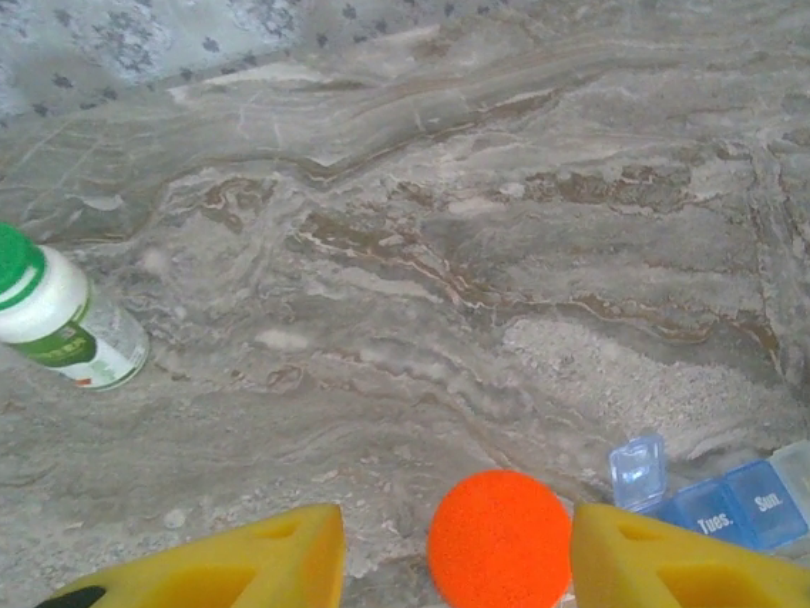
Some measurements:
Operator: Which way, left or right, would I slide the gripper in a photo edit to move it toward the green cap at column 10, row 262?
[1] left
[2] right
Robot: [1]
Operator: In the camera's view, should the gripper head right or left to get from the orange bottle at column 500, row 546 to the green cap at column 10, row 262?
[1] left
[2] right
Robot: [1]
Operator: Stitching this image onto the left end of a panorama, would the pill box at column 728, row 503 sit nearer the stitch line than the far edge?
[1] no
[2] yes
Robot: [2]
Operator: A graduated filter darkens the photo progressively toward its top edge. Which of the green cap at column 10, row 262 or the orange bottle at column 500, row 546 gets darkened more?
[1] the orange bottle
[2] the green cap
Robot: [2]
